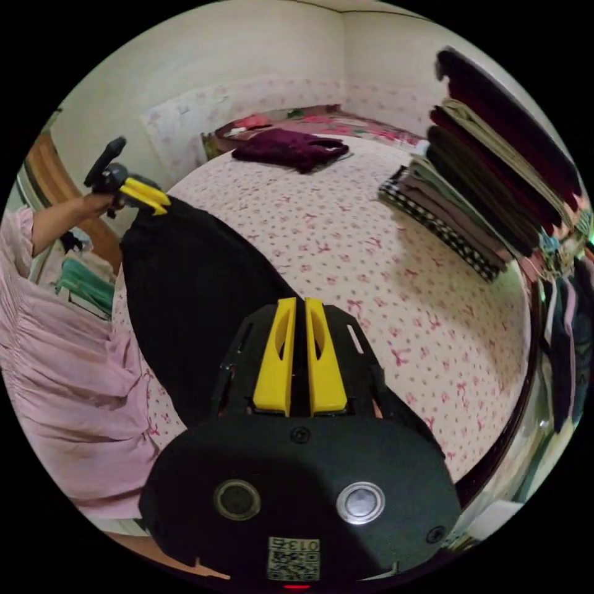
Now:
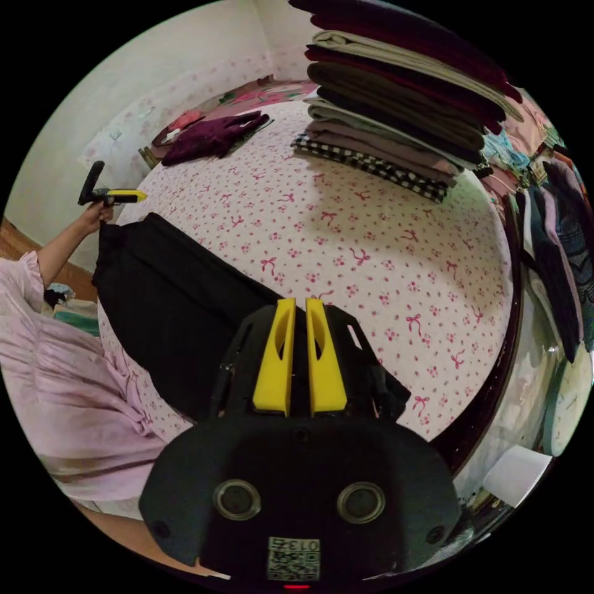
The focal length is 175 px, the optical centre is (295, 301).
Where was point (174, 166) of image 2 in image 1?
[245, 163]
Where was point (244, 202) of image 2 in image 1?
[331, 230]
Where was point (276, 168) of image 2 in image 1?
[362, 207]
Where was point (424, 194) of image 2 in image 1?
[481, 273]
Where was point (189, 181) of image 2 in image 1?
[264, 184]
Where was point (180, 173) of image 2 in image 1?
[253, 172]
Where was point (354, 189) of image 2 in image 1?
[431, 253]
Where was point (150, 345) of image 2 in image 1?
[183, 350]
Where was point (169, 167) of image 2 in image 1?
[239, 162]
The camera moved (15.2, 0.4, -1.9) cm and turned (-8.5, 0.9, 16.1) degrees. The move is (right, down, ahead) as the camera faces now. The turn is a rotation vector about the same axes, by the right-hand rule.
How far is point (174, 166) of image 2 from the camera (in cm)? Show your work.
In image 1: (245, 163)
Lens distortion: too large to triangulate
Depth by eye: about 55.7 cm
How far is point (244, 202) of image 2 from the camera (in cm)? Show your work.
In image 1: (331, 230)
Lens distortion: too large to triangulate
Depth by eye: about 39.7 cm
